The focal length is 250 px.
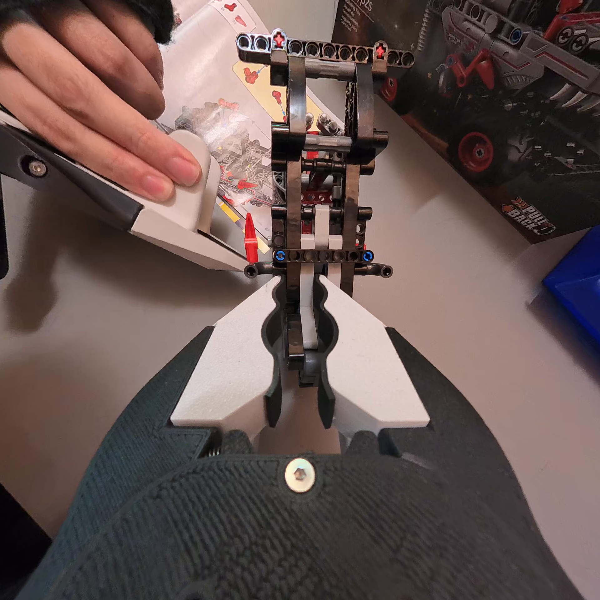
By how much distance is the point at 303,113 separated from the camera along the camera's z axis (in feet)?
0.376

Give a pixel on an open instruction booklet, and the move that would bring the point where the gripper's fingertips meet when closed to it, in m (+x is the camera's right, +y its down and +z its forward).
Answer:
[207, 97], offset (-0.077, -0.155, 0.058)

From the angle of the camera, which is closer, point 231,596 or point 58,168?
point 231,596

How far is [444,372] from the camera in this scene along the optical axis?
21.7 centimetres

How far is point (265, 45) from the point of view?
11.9 centimetres

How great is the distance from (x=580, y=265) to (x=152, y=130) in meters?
0.309

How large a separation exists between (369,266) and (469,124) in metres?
0.153

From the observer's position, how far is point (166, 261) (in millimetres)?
206

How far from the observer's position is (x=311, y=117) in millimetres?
162

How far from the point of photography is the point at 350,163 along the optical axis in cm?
13.6

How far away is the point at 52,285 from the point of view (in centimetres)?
19.7

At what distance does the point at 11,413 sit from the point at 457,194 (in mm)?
405

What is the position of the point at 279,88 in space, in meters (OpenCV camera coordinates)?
(-0.018, -0.186, 0.221)

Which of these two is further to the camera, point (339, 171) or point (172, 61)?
point (172, 61)

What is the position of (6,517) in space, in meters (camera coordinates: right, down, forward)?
(-0.210, 0.156, 0.180)

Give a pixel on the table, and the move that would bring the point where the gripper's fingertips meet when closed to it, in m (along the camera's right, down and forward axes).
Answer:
(438, 292), offset (0.123, 0.008, 0.071)

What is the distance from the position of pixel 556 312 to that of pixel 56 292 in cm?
42.7

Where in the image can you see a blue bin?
(577, 292)

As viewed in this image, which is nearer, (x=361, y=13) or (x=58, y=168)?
(x=58, y=168)

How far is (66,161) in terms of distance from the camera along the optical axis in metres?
0.106
